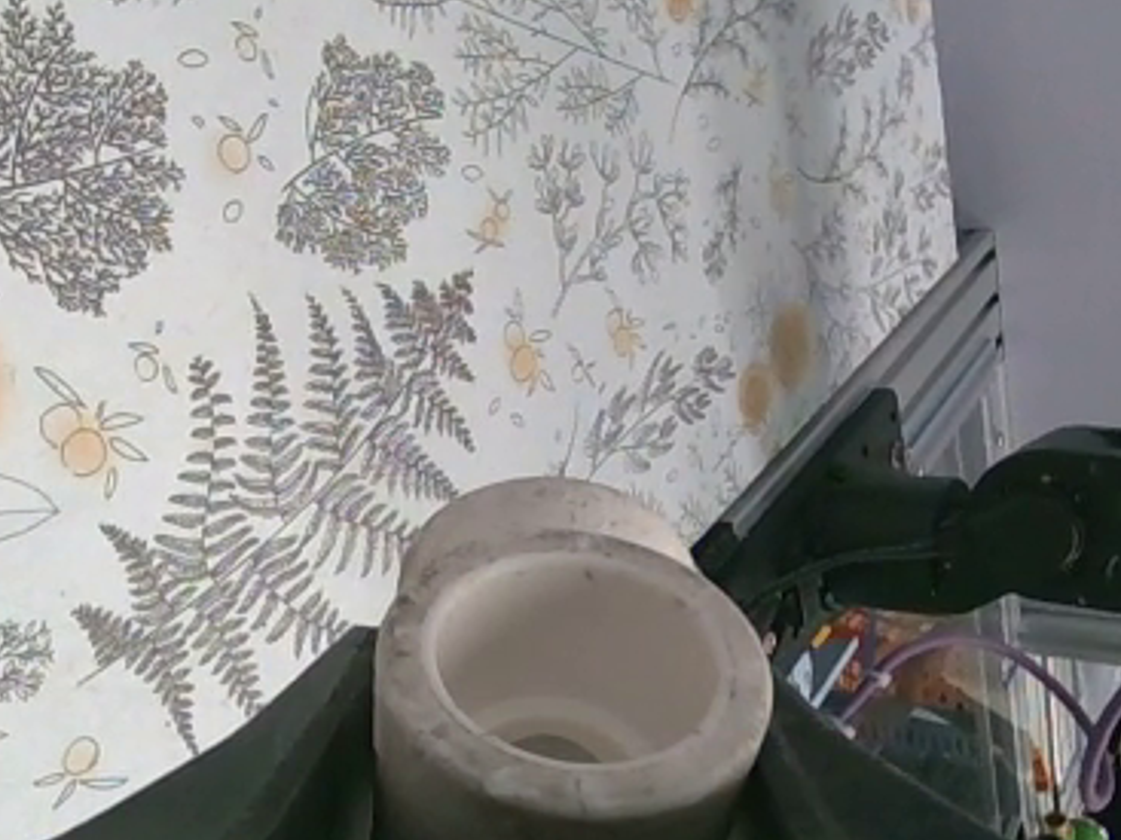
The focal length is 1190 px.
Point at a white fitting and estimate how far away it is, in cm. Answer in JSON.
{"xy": [569, 682], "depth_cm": 12.3}
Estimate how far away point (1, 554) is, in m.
0.241
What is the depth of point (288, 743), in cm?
10.2
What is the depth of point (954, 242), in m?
0.712
